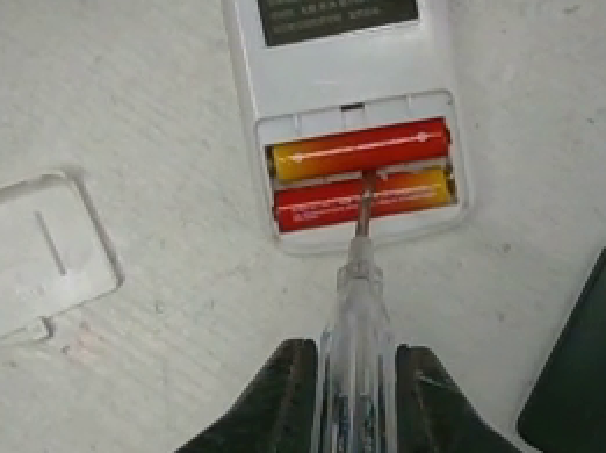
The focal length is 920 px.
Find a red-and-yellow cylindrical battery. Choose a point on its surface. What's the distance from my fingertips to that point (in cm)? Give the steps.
Where the fingertips would meet: at (353, 365), depth ≈ 14.9 cm
Red-and-yellow cylindrical battery: at (363, 149), depth ≈ 21.9 cm
Forward = object depth - fingertip depth = 21.9 - 14.9 = 7.0 cm
Right of the fingertips ≈ 0.1 cm
Down from the fingertips ≈ -4.3 cm
Total distance = √(forward² + right² + down²) = √(7.0² + 0.1² + (-4.3)²) = 8.2 cm
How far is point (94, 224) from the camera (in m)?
0.23
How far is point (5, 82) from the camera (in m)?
0.23
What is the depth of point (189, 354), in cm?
23.9
